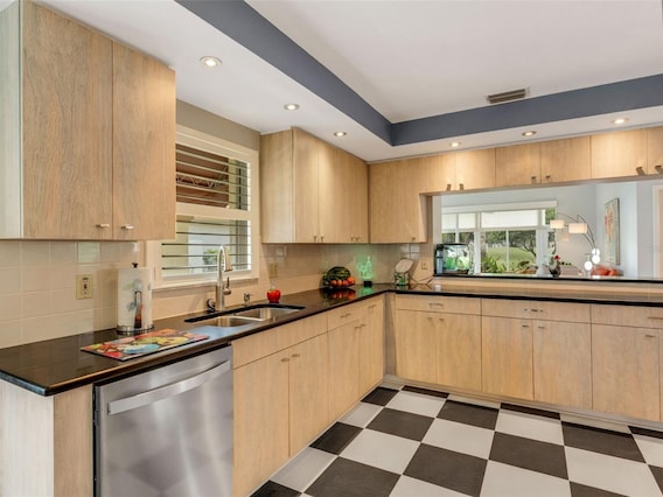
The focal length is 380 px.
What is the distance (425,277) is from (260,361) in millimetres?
2482

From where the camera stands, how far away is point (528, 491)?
2.08m

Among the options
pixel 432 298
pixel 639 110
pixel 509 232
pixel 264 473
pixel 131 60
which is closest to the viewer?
pixel 131 60

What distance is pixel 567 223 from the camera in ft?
22.9

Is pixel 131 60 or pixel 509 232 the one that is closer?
pixel 131 60

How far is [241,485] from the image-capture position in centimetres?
189

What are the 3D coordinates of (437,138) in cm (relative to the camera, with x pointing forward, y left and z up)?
(337, -91, 96)

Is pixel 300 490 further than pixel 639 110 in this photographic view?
No

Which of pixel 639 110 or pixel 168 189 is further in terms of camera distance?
pixel 639 110

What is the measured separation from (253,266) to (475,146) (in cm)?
229

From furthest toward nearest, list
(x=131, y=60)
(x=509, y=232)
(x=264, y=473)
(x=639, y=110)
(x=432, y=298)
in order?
1. (x=509, y=232)
2. (x=432, y=298)
3. (x=639, y=110)
4. (x=264, y=473)
5. (x=131, y=60)

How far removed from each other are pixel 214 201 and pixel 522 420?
109 inches

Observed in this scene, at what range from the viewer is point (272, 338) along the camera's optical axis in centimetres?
210

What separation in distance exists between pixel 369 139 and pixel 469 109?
0.85 metres

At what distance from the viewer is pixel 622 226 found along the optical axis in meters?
4.49

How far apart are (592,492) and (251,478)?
179 cm

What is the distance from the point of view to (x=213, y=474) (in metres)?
1.70

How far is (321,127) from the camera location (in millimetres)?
2952

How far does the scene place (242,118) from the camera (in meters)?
2.68

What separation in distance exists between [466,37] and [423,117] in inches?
49.0

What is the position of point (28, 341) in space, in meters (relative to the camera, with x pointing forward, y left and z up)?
(1.60, 1.30, -0.40)

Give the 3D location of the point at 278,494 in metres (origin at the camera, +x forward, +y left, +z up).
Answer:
(2.04, 0.29, -1.31)

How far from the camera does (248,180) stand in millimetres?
2920
